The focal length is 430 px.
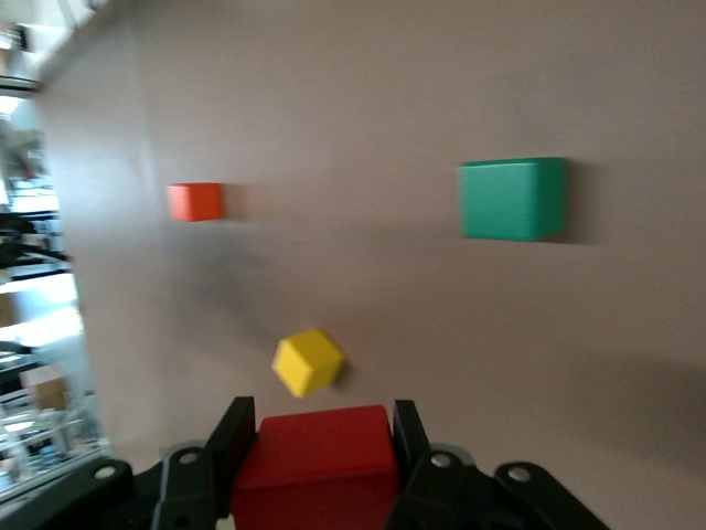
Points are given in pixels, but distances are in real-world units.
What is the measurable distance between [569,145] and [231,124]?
419 mm

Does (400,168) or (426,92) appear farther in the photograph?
(400,168)

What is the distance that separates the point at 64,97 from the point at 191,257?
69.4 centimetres

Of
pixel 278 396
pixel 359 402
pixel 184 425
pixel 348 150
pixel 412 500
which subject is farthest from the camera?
pixel 184 425

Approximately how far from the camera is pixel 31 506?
0.314 ft

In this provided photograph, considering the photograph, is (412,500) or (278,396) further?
(278,396)

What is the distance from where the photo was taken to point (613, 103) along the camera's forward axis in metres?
0.257

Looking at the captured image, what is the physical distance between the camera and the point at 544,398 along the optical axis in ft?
1.055

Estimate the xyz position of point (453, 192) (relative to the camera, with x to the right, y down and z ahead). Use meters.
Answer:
(0.079, -0.060, 0.345)

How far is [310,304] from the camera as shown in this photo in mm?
502

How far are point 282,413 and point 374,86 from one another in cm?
43.6

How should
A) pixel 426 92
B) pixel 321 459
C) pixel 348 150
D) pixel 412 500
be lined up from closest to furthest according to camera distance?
pixel 412 500 < pixel 321 459 < pixel 426 92 < pixel 348 150

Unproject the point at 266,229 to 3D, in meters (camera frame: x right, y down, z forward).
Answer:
(-0.112, -0.047, 0.536)

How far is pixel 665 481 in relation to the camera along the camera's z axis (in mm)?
274

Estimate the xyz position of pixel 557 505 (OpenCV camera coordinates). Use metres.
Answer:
(0.046, 0.054, 0.096)

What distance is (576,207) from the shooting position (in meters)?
0.282

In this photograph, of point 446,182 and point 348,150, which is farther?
point 348,150

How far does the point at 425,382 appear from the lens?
40.0 centimetres

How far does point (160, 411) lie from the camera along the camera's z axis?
3.140 ft

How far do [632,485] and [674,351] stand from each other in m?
0.102

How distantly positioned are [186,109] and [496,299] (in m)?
0.528

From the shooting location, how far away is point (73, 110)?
1.013 m

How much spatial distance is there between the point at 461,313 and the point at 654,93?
0.199 metres
